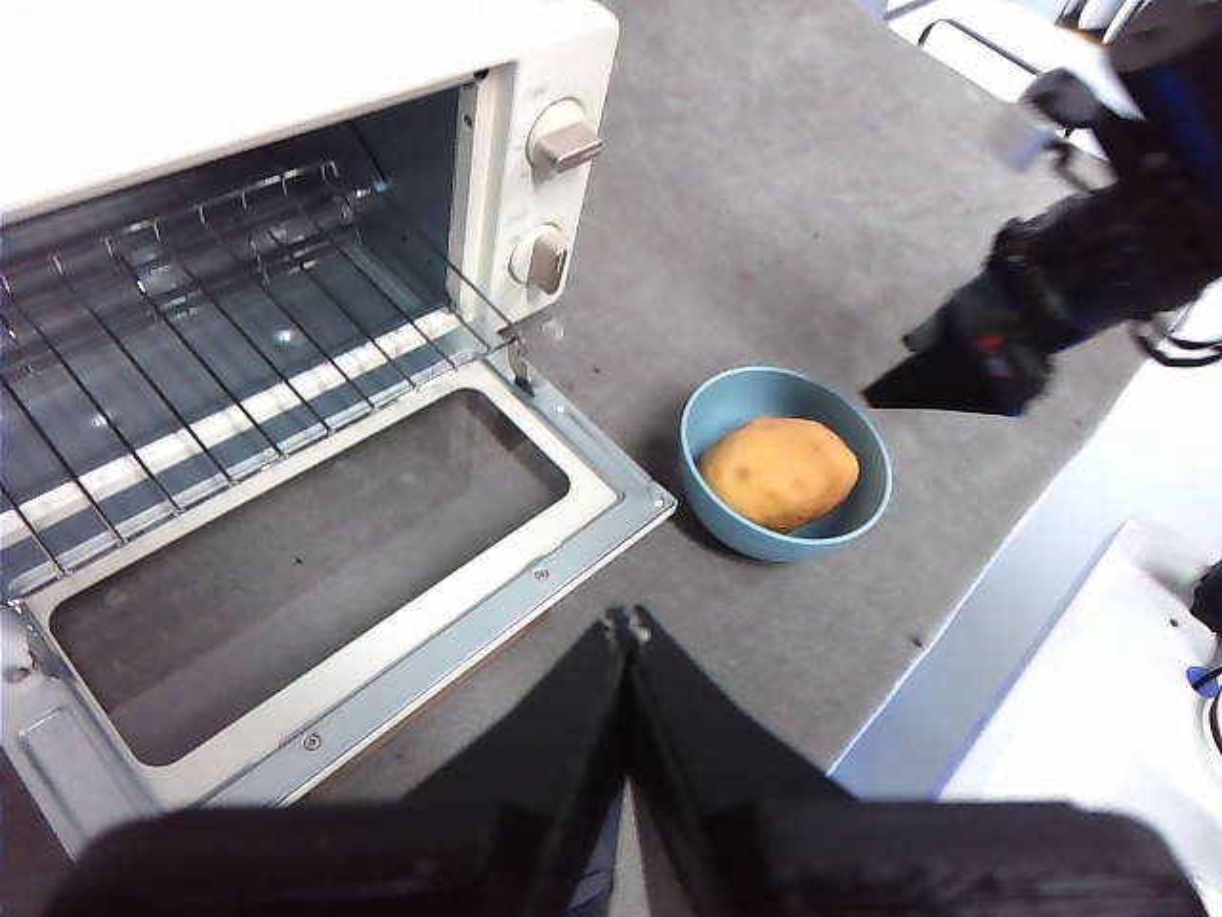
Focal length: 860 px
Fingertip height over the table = 294 mm.
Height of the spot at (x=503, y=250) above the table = 96 mm.
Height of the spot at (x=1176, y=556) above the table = 0 mm.
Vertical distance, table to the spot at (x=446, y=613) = 44 mm.
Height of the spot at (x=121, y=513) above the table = 38 mm.
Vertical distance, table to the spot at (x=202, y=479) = 35 mm.
